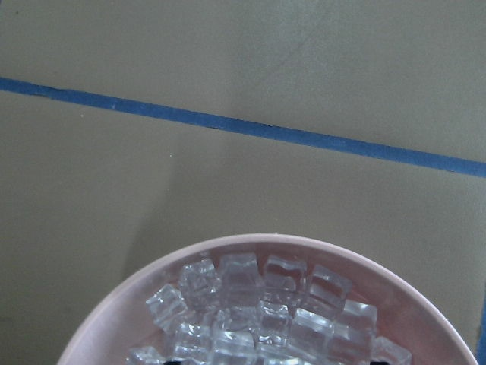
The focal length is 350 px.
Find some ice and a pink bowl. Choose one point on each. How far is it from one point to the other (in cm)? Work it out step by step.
Ice: at (274, 317), depth: about 20.0 cm
Pink bowl: at (118, 325), depth: about 18.6 cm
Offset across the image: about 8.4 cm
Depth offset = 20.0 - 18.6 = 1.4 cm
Total distance = sqrt(offset across the image^2 + depth offset^2) = sqrt(8.4^2 + 1.4^2) = 8.5 cm
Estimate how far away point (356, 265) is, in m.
0.160
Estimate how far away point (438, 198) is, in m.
0.246
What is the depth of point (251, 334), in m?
0.198
